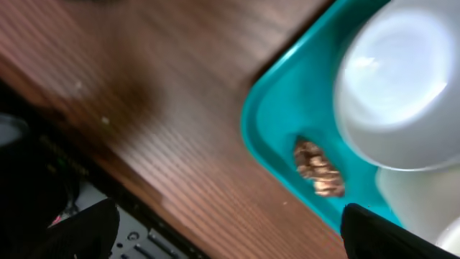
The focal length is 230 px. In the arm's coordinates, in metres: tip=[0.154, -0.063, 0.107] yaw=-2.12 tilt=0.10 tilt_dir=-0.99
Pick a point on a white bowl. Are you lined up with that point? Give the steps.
White bowl: pixel (392, 85)
Going straight down, the gripper lands at: (224, 122)
Error right in the picture ≈ 0.134 m
Error up in the picture ≈ 0.034 m
Picture right, in the arm's axes = (cos(yaw), sin(yaw)) = (cos(-2.12), sin(-2.12)) = (-0.522, -0.853)
Picture up, in the arm's axes = (-sin(yaw), cos(yaw)) = (0.853, -0.522)
Move = error right · picture right + error up · picture up = 0.134 · (-0.522, -0.853) + 0.034 · (0.853, -0.522) = (-0.041, -0.132) m
Goal = tip + move = (0.154, -0.063) + (-0.041, -0.132) = (0.113, -0.195) m
Distance to move = √((-0.041)² + (-0.132)²) = 0.138 m
Lined up (within 0.02 m)? 0.138 ≥ 0.02, so no
